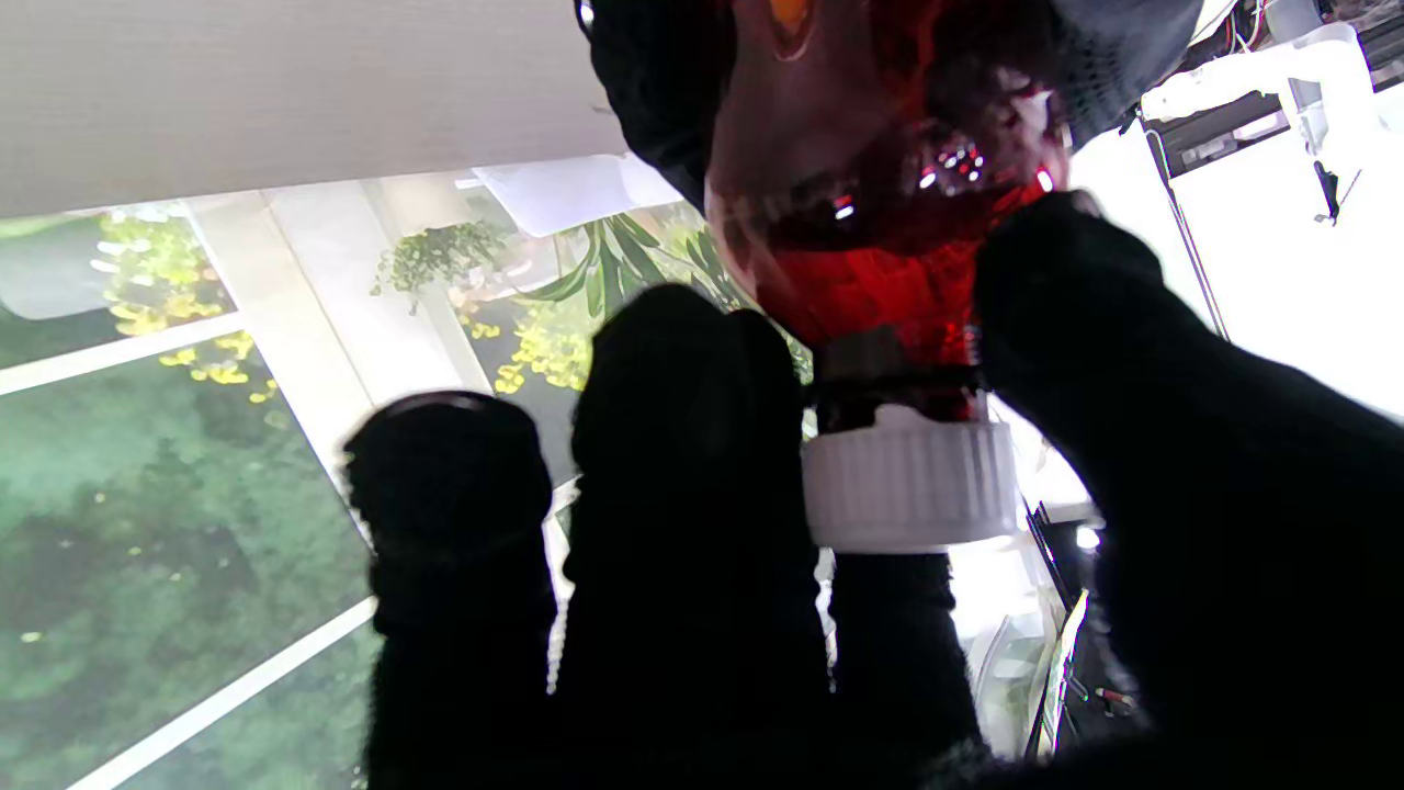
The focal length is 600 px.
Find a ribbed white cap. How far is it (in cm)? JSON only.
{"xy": [908, 478], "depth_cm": 8.1}
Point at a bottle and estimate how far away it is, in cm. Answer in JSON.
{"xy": [890, 135], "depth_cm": 8.3}
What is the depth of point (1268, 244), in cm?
292.7
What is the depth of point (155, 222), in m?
0.368
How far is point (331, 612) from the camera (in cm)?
39.1
